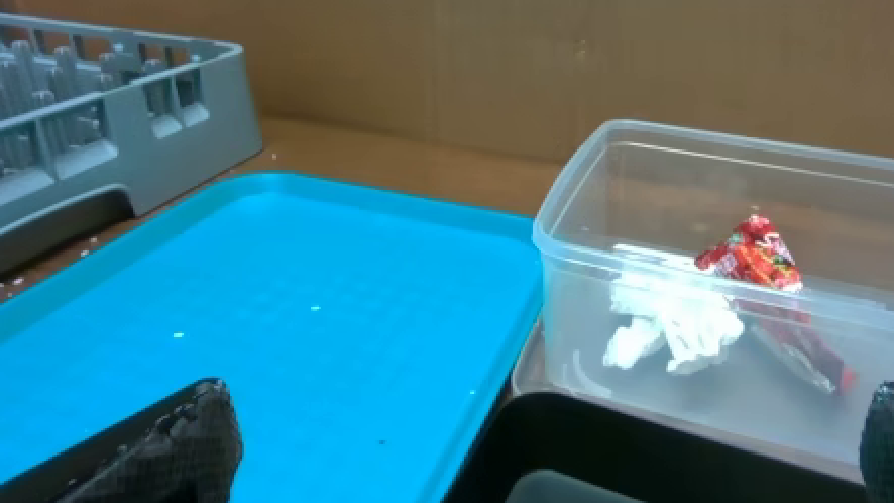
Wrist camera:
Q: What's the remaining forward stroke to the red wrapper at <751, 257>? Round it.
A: roughly 11 inches
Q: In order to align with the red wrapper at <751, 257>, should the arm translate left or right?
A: right
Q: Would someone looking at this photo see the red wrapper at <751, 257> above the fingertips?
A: yes
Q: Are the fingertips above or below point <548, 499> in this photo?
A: above
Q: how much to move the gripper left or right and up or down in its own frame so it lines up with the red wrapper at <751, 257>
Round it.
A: right by 5 inches, down by 6 inches
